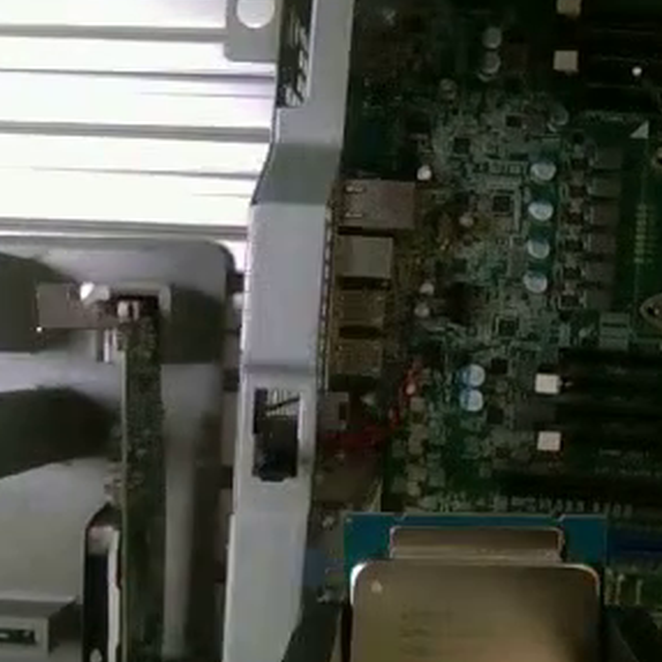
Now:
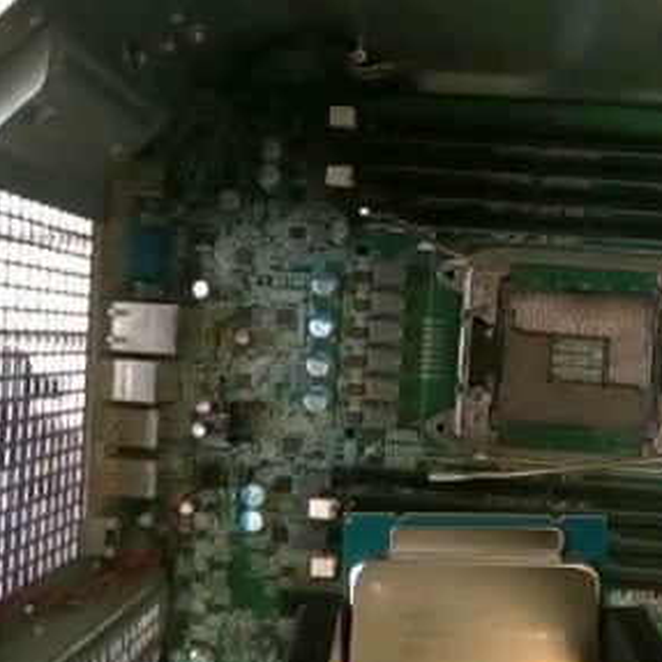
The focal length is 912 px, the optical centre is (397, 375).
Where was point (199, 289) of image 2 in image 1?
[422, 173]
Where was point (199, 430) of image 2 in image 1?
[422, 311]
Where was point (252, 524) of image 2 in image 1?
[473, 404]
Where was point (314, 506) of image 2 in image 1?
[541, 381]
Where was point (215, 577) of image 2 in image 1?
[430, 460]
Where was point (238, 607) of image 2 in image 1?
[452, 489]
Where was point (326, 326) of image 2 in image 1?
[547, 210]
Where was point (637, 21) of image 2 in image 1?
out of view
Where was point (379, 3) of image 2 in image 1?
out of view
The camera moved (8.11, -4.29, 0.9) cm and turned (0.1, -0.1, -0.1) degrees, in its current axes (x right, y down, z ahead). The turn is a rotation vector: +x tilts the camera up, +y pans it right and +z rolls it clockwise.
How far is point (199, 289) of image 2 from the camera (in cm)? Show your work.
Match in image 1: (422, 173)
Lens distortion: small
Corrected for the turn = (422, 173) rotated by (-0.1, 0.1, 0.1) degrees = (424, 175)
Parallax in x = 424 - 199 = 225 px
Pixels from centre = 424 - 397 = 27 px
Depth = (focal length · move right - pixels from centre · move ahead) / parallax = (912 · 8.11 - 27 · 0.9) / 225 = (7396.32 - 24.3) / 225 = 7372.02 / 225 = 32.8 cm
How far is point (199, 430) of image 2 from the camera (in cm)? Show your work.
Match in image 1: (422, 311)
Lens distortion: small
Corrected for the turn = (422, 311) rotated by (-0.1, 0.1, 0.1) degrees = (424, 313)
Parallax in x = 424 - 199 = 225 px
Pixels from centre = 424 - 397 = 27 px
Depth = (focal length · move right - pixels from centre · move ahead) / parallax = (912 · 8.11 - 27 · 0.9) / 225 = (7396.32 - 24.3) / 225 = 7372.02 / 225 = 32.8 cm
